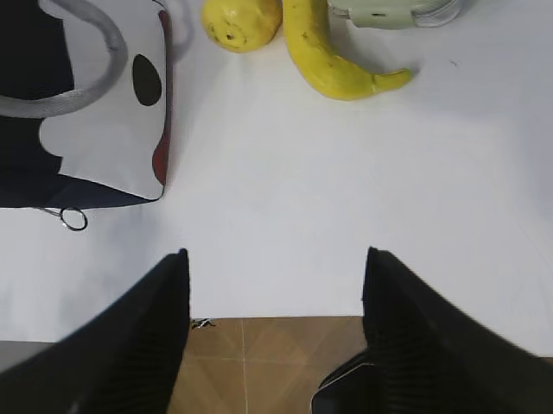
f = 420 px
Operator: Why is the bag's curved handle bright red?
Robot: The bag's curved handle is actually grey, not bright red.
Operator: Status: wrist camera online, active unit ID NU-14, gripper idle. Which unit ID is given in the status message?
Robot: NU-14
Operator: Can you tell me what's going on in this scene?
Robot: A dark two-fingered gripper is over a white tabletop, with a banana, a round yellow fruit and part of a pale green object near the top. A black and white patterned bag with a curved handle sits at the upper left. Brown flooring shows past the table's edge at the bottom.
Operator: Checking: how far is the spot at pixel (96, 120) from the banana at (332, 59) in inches?
Robot: Roughly 8.4 inches.
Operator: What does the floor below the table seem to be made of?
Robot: Wood, or a wood-look material
Operator: What's the camera depth reading for the banana at (332, 59) in inches?
Robot: Looks like 13.0 inches.
